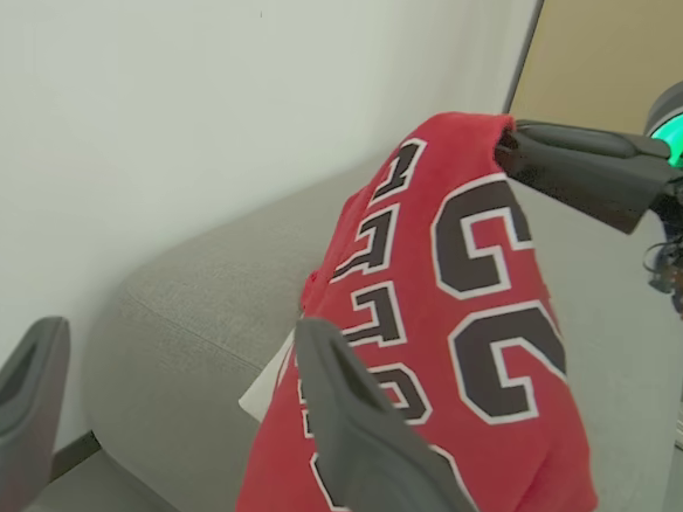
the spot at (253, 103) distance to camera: 80.5 cm.
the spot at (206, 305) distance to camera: 57.9 cm.
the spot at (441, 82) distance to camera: 143.1 cm.
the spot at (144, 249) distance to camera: 71.4 cm.
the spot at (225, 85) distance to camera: 73.4 cm.
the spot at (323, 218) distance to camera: 77.7 cm.
